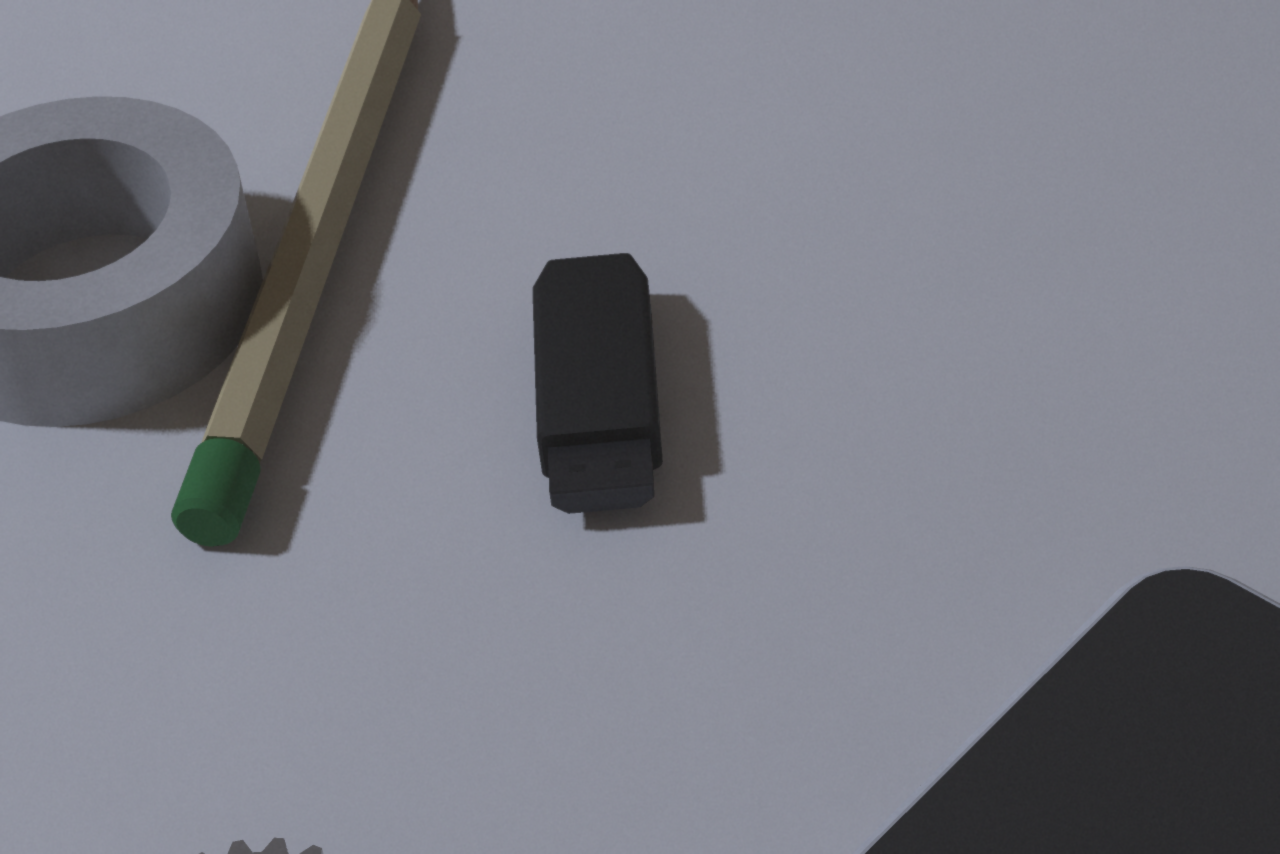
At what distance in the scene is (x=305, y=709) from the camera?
14.19 inches

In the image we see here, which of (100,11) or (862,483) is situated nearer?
(862,483)

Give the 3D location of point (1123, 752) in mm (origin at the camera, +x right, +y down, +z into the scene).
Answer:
(58, 39, 334)

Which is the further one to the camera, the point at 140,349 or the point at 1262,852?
the point at 140,349

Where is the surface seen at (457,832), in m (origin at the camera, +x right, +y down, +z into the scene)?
(-0.022, 0.050, 0.344)

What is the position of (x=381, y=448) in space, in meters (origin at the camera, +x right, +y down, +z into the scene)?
(-0.036, 0.003, 0.393)

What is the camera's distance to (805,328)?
1.325ft

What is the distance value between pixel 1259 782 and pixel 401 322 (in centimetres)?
14.7

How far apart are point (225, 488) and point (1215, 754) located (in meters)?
0.136

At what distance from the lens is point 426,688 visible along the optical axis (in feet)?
1.185

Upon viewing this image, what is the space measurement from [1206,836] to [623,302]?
11.9 centimetres

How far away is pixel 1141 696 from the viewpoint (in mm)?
340

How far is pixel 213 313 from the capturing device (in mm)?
403

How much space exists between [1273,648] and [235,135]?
0.191 meters

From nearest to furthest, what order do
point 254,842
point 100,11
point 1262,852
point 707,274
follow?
point 1262,852 → point 254,842 → point 707,274 → point 100,11

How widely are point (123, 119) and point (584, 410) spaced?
91mm

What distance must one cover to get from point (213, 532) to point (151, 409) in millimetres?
32

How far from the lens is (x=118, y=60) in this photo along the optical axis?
1.521 ft

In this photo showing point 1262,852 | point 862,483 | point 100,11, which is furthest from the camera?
point 100,11

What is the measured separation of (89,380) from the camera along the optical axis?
396 mm

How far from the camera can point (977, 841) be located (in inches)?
12.87

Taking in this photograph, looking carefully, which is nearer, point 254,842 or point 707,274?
point 254,842

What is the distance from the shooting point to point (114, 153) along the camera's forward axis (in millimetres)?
419
